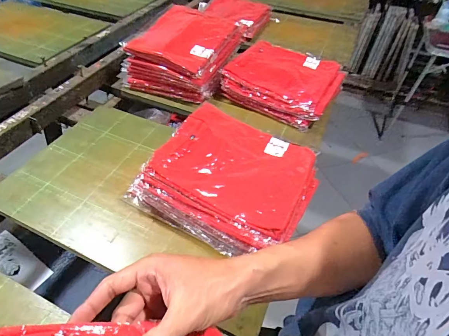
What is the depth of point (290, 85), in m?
0.877
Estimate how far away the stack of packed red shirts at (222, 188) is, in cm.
63.8
